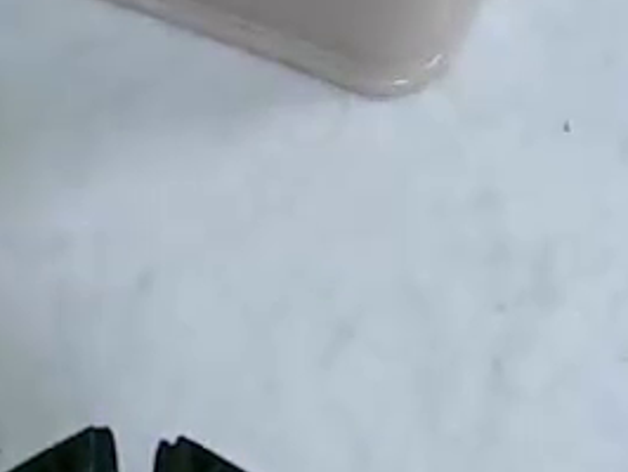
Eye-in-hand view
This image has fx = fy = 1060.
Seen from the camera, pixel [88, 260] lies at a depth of 10.5 in.
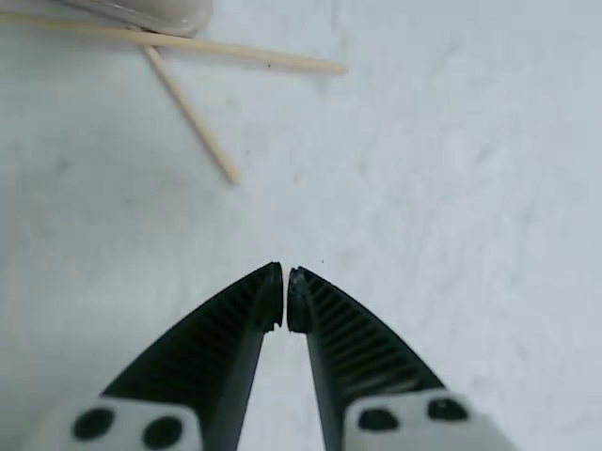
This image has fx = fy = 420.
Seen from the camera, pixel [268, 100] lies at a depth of 8.6 in.
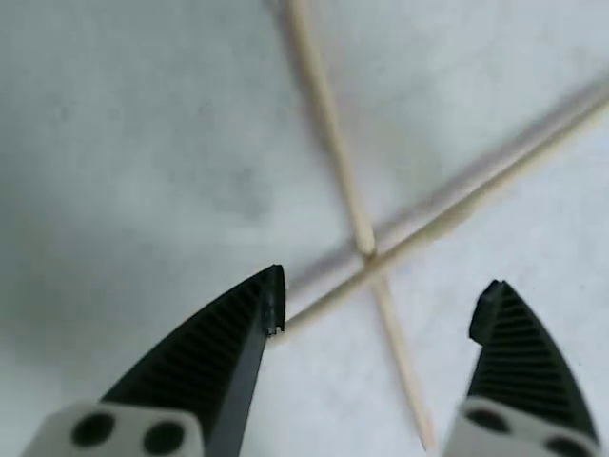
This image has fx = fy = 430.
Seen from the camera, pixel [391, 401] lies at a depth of 6.5 in.
